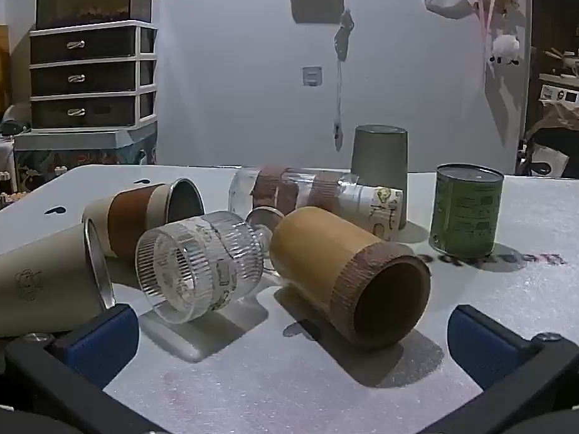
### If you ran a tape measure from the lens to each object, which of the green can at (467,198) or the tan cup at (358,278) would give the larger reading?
the green can

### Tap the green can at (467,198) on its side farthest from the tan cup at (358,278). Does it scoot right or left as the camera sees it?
left

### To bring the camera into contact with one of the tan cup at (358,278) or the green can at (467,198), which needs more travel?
the green can

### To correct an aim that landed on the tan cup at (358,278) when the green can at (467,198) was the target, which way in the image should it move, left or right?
right

